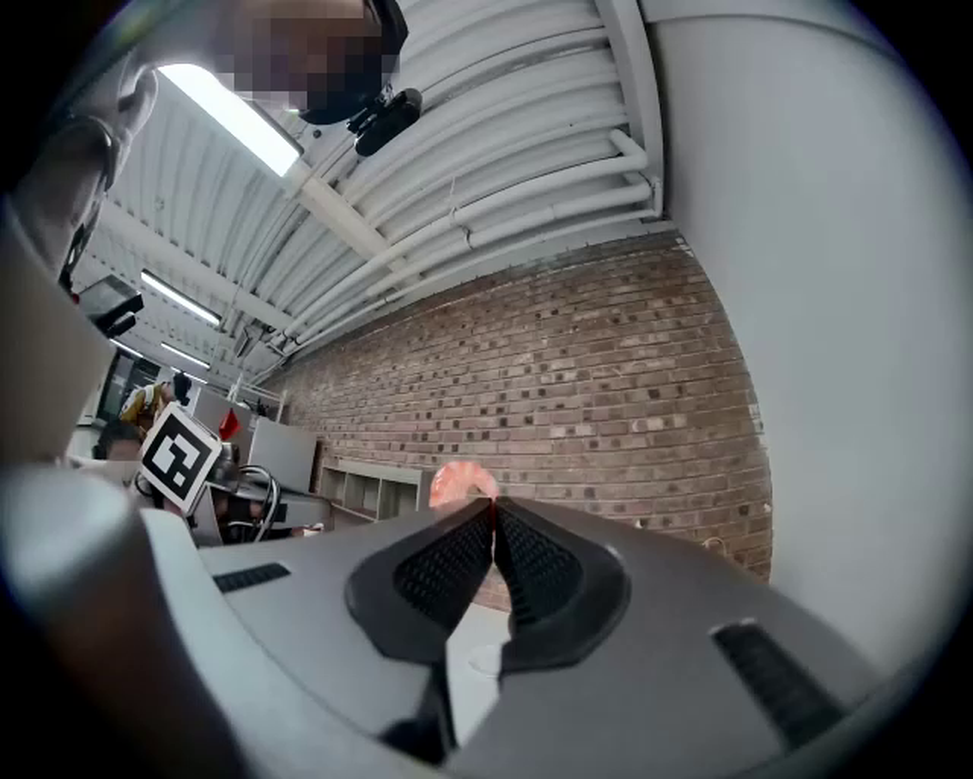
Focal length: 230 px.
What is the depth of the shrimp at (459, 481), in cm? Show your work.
Actual size ≈ 3.3 cm
Endpoints: (432, 485), (491, 477)
Size in pixels = √((491 - 432)² + (485 - 477)²) = 60 px
Depth = focal length · actual size / size in pixels = 230 · 3.3 / 60 = 12.7 cm
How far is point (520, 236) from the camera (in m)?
1.226
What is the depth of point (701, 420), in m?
0.673
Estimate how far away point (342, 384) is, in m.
1.786
